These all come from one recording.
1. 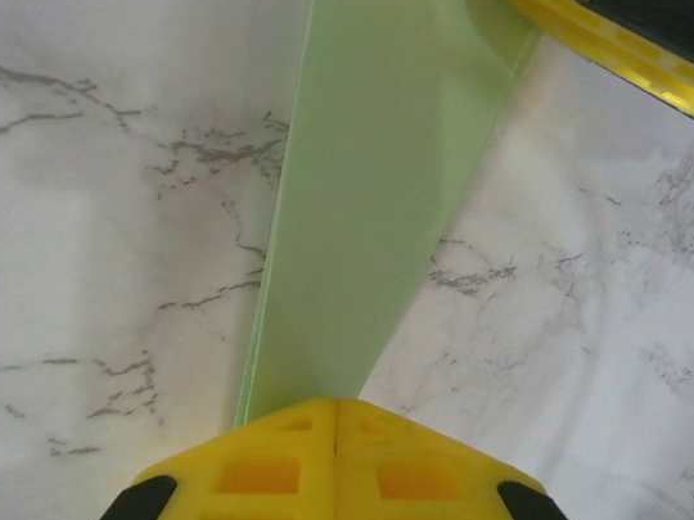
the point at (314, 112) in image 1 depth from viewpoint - 8.5 centimetres
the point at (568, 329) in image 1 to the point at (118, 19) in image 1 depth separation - 8.0 centimetres
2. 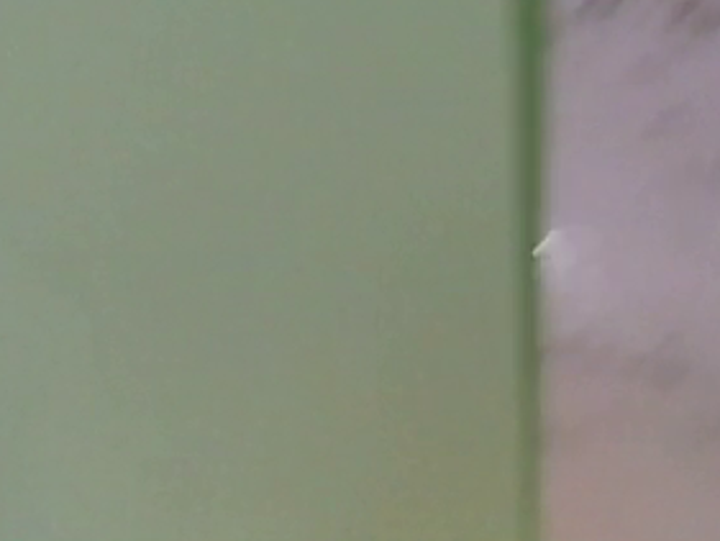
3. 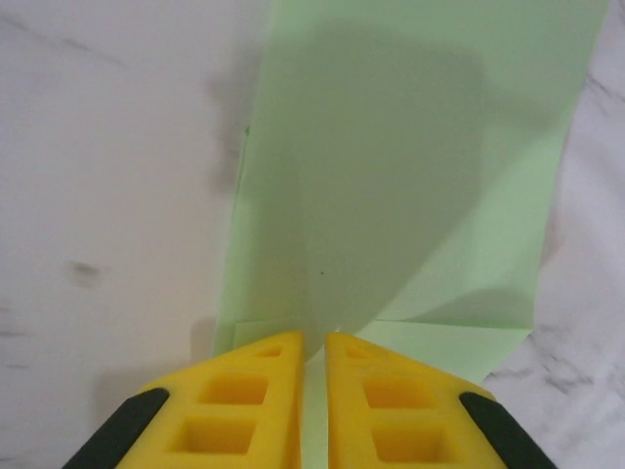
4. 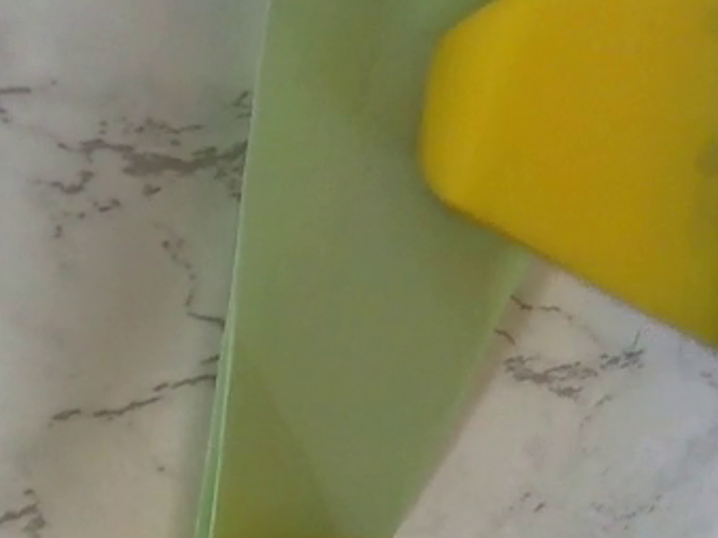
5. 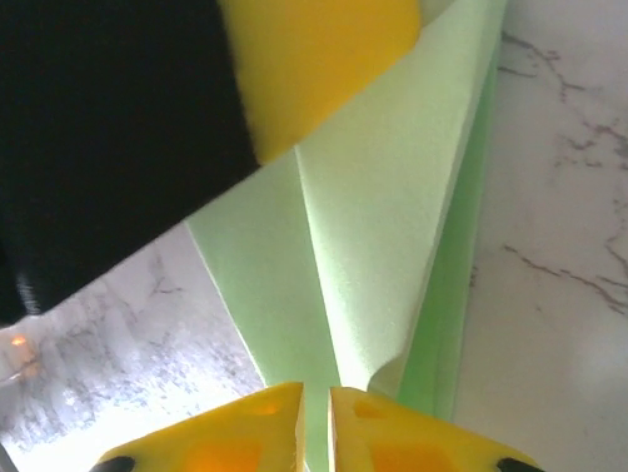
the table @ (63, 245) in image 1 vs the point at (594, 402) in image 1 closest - the table @ (63, 245) in image 1
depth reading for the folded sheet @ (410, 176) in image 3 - 9.9 centimetres
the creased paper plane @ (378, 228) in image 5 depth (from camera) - 10.0 centimetres
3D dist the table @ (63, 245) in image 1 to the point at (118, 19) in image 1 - 3.1 centimetres
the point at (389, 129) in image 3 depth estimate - 9.5 centimetres
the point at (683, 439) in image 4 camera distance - 13.4 centimetres
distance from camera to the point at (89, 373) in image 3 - 7.6 centimetres
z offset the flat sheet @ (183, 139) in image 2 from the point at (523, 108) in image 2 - 2.4 centimetres
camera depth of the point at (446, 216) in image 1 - 10.8 centimetres
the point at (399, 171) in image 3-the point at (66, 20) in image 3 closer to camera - the point at (66, 20) in image 3
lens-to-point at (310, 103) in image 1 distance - 8.4 centimetres
